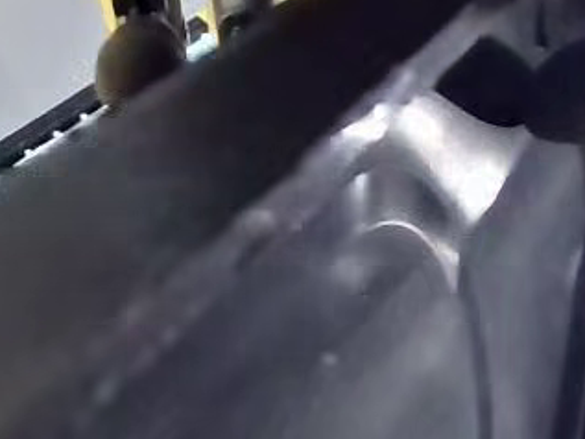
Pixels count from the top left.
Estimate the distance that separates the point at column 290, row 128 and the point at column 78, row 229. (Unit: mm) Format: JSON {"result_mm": 24}
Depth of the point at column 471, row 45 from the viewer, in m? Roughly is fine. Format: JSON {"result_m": 0.07}
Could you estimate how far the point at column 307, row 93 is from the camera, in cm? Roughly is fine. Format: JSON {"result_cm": 6}
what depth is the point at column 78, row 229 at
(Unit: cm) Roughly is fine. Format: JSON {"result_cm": 6}
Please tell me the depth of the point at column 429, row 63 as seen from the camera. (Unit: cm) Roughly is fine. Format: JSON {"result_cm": 6}
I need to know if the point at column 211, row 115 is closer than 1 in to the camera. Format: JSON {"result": false}
